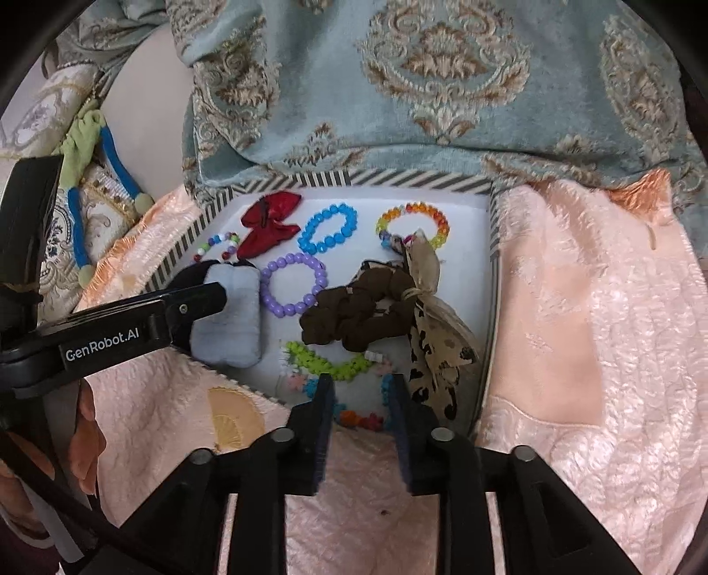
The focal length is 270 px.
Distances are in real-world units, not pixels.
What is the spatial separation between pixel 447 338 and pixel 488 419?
0.164ft

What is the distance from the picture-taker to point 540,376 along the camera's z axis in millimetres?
137

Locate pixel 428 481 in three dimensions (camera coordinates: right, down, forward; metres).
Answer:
(0.020, 0.047, 0.065)

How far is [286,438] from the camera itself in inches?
2.87

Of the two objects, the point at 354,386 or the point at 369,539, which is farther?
the point at 354,386

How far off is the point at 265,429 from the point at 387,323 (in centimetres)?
10.4

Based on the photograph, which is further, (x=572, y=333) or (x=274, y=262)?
(x=274, y=262)

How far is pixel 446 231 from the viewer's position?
0.728ft

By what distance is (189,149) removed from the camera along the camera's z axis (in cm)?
36.5

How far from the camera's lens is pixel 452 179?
220 millimetres

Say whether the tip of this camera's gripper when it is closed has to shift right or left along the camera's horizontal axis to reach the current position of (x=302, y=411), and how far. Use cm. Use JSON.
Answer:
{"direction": "left", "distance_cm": 2.1}

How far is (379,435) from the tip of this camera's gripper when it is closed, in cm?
3.8

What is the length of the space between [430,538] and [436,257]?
0.168 m

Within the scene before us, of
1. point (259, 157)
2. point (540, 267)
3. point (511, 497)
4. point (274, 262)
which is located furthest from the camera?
point (259, 157)

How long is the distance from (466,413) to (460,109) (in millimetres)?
321

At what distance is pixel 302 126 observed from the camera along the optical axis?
325 mm

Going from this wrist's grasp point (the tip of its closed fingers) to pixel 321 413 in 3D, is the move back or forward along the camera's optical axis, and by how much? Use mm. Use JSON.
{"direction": "back", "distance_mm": 40}

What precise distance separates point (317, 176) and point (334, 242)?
0.309ft

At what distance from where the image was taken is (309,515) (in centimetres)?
12.2

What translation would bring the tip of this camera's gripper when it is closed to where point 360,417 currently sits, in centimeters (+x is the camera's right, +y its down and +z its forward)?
(0.1, 2.4, 2.3)

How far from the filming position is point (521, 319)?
0.151m

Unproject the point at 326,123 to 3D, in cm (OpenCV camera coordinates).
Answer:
(-4.1, -26.3, 30.8)

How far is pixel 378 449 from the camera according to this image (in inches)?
5.47

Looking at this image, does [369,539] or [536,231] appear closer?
[369,539]

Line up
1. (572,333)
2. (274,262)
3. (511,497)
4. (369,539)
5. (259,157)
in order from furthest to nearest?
(259,157), (274,262), (572,333), (369,539), (511,497)

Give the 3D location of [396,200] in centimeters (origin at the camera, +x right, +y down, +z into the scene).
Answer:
(4.1, -11.7, 26.0)

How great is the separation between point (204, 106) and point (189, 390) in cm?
43.7
